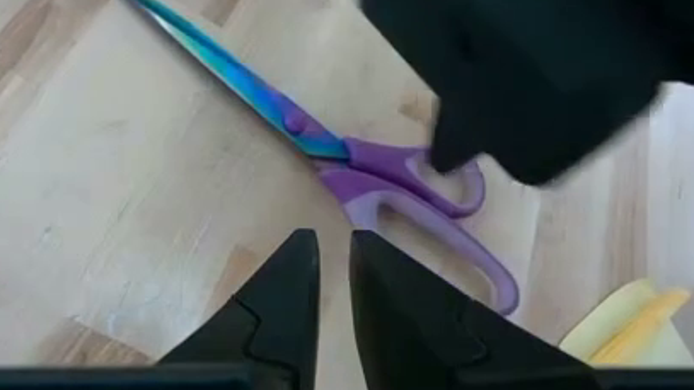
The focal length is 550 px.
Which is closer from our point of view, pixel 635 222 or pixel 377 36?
pixel 377 36

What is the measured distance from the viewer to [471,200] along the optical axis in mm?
259

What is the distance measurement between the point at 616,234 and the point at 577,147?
0.227 metres

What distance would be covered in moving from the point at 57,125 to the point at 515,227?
208 millimetres

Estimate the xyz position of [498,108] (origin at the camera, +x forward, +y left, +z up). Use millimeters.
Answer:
(106, -28, 16)

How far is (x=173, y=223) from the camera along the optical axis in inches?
7.65

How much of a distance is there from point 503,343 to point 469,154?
135 mm

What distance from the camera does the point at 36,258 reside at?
0.169 m

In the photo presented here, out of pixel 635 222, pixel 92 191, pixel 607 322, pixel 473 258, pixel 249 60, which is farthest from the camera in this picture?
pixel 635 222

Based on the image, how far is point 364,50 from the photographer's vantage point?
26.1 centimetres

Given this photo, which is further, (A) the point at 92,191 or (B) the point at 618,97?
(A) the point at 92,191

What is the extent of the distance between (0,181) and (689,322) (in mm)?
337

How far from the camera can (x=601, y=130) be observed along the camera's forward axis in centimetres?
10.6

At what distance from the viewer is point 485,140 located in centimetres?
11.0

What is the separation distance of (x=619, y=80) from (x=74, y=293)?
0.162 meters

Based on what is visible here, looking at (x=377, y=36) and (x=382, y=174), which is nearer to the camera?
(x=382, y=174)

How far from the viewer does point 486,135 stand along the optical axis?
0.110 meters

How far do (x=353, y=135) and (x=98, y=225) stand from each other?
114 millimetres

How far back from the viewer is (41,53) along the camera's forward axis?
186mm

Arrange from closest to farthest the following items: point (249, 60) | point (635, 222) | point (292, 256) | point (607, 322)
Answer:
point (292, 256) < point (249, 60) < point (607, 322) < point (635, 222)

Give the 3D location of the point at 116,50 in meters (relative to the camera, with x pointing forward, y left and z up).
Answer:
(0.200, 0.088, 0.056)

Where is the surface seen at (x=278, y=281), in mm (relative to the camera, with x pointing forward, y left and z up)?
(81, 10, -13)

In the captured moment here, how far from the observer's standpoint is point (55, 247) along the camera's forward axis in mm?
173
